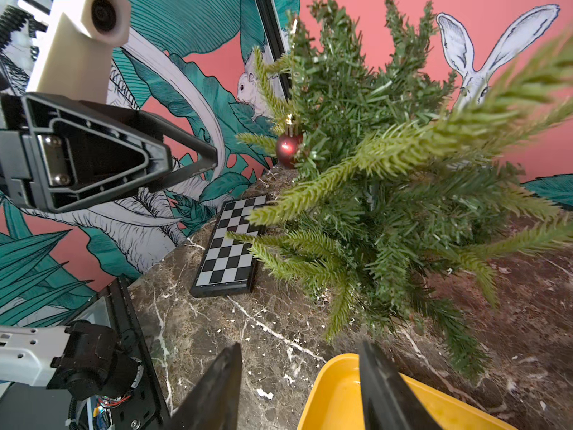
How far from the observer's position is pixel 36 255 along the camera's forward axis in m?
0.56

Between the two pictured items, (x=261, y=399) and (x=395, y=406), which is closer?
(x=395, y=406)

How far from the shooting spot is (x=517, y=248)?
17.1 cm

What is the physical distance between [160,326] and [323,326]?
36.0cm

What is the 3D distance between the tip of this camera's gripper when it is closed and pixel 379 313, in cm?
13.3

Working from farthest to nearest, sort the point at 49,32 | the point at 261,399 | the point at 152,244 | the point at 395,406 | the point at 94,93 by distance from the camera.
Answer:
the point at 152,244 > the point at 261,399 > the point at 94,93 > the point at 49,32 > the point at 395,406

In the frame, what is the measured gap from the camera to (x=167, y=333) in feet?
1.68

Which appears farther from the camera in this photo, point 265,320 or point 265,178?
point 265,178

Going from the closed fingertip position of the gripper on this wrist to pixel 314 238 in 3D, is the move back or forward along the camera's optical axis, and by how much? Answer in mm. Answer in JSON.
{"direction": "forward", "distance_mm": 120}

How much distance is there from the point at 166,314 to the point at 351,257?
1.635ft

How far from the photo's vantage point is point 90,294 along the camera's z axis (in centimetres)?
66.4

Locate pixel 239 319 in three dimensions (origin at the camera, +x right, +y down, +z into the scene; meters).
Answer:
(-0.092, 0.194, 0.477)

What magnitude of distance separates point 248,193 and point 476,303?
1.985 feet

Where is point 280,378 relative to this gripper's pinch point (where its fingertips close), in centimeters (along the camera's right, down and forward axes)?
(-1.3, 19.3, 28.9)

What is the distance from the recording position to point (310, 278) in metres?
0.21

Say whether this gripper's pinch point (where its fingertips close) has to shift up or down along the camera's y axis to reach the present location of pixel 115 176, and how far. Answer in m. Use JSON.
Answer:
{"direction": "up", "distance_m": 0.074}

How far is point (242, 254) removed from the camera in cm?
55.2

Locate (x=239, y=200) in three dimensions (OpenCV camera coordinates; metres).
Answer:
(-0.133, -0.038, 0.700)

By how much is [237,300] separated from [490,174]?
0.47 meters

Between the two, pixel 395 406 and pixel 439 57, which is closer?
pixel 395 406

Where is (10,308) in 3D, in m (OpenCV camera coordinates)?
(-0.628, 0.199, 0.571)

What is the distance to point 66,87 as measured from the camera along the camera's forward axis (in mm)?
164

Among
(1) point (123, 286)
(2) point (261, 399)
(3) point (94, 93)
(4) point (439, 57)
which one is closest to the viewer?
(3) point (94, 93)

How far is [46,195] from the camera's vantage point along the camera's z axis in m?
0.14

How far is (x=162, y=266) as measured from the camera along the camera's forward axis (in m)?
0.66

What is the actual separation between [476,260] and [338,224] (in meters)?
0.11

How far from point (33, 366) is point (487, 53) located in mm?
824
